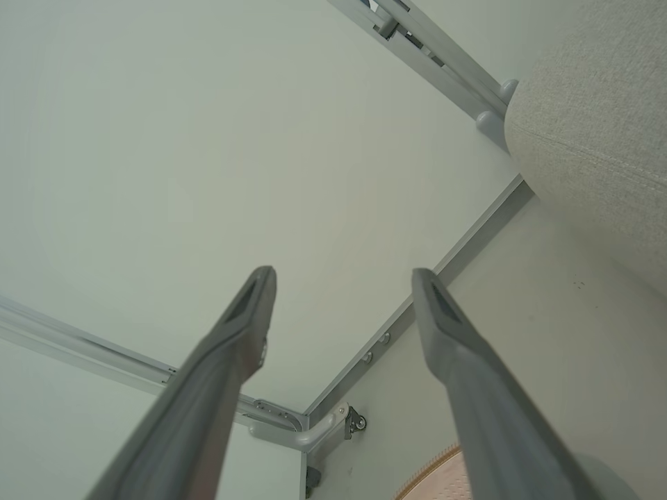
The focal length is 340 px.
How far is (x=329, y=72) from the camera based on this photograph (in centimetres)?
61.0

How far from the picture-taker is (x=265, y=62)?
59.8 cm

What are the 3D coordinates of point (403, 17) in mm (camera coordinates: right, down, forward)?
(120, -399, 573)

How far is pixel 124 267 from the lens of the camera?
0.773 m

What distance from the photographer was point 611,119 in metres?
0.246

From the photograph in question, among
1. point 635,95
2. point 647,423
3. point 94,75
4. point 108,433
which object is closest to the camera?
point 635,95

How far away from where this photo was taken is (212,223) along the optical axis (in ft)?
2.410

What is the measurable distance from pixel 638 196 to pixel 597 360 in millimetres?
362

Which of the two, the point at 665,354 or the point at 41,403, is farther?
the point at 41,403

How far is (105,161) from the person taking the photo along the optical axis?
0.660 meters

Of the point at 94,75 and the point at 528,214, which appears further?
the point at 528,214

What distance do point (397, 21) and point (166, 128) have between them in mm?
462

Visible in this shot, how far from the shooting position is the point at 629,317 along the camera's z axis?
46.7 cm

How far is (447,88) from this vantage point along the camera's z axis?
628 millimetres

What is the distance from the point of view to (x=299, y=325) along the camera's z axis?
0.871m

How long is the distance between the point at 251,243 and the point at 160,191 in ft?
0.699

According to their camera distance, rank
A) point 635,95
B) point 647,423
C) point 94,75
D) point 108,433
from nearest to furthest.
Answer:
point 635,95 < point 647,423 < point 94,75 < point 108,433

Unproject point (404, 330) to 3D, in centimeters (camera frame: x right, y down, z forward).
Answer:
(19.2, 22.0, 92.2)

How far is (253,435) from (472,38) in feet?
3.275

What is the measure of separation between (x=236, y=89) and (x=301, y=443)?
859 mm

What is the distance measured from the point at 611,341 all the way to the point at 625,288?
83 mm

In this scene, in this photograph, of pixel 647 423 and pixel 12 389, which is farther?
pixel 12 389

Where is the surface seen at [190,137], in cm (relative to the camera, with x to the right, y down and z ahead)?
(-27.5, -21.8, 65.1)
